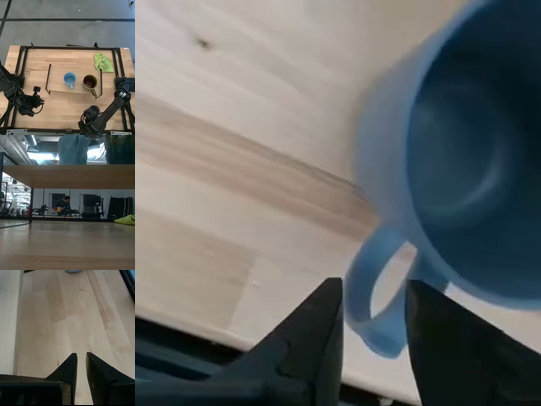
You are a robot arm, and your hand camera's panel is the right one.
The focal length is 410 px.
What's the remaining forward stroke to the dark grey-blue mug at (540, 149)? Measure in cm. A rough figure will do. 8 cm
Where is the dark grey-blue mug at (540, 149) left-right relative to the gripper fingers, and how far? Measure in cm. A rough figure will do. 8 cm right
